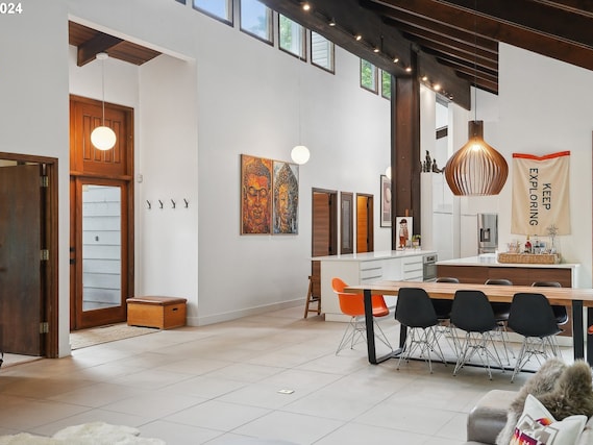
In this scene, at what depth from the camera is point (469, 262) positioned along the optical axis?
8178 mm

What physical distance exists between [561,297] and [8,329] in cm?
560

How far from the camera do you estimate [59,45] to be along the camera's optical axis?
6720mm

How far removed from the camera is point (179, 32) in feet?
27.8

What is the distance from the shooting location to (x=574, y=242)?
7843mm

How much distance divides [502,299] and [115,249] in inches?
215

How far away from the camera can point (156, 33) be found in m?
8.09

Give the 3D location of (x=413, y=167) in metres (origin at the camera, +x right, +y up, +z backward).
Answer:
(2.07, 0.98, -11.27)

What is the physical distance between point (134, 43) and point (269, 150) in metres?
2.87

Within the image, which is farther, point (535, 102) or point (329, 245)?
point (329, 245)

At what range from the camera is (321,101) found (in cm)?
1165

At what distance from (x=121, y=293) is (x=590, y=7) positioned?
682 centimetres

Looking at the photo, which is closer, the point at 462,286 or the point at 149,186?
the point at 462,286

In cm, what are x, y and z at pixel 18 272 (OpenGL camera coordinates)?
(-293, -53, -680)

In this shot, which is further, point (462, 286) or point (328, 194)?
point (328, 194)

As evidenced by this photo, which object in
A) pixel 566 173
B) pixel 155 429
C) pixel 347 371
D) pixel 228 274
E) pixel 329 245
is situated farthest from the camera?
pixel 329 245

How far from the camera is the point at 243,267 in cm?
961

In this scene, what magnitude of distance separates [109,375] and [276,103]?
5.73 meters

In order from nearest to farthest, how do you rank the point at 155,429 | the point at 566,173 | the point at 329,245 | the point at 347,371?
the point at 155,429 < the point at 347,371 < the point at 566,173 < the point at 329,245

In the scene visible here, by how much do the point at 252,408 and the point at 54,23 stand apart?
4489mm

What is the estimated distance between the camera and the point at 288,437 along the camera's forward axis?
165 inches

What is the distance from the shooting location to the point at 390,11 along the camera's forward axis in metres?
9.54

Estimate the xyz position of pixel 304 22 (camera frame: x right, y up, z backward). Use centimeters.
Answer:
(11, 261, -833)
